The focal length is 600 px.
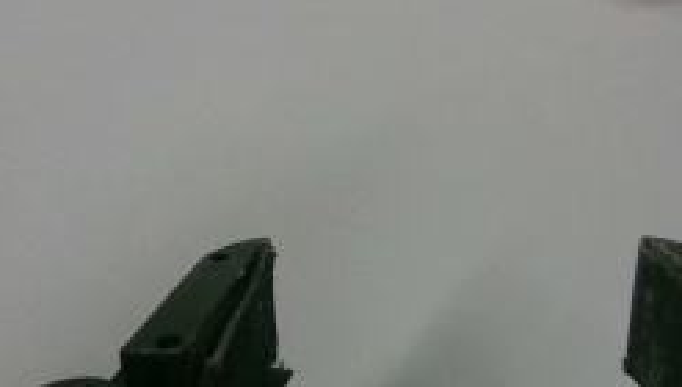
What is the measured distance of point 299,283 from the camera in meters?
0.170

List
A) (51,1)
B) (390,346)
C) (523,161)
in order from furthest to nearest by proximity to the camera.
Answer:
(51,1), (523,161), (390,346)

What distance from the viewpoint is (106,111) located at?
0.682 ft

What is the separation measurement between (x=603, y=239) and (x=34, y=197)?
172 mm

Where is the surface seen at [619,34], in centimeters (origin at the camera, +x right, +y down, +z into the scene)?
(10.9, -6.2, 22.8)

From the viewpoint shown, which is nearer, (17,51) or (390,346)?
(390,346)

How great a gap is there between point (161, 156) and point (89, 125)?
0.028 m

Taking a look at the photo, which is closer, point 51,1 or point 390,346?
point 390,346

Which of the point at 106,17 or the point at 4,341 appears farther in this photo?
the point at 106,17

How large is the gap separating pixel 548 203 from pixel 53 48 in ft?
0.583

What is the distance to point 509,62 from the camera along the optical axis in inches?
8.67

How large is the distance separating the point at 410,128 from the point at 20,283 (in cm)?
12.4

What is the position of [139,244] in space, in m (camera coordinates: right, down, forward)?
(-0.058, 0.015, 0.180)

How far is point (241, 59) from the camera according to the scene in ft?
0.723

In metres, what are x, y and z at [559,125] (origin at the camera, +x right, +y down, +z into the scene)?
(0.075, -0.023, 0.202)

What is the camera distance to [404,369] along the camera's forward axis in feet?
0.505

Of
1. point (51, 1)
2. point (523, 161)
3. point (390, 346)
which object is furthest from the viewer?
point (51, 1)

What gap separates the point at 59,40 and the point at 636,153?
8.05 inches

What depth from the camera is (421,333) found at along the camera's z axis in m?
0.160

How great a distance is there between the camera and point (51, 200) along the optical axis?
18.9cm

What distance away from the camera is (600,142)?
19.7 centimetres

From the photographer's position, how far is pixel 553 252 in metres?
0.172
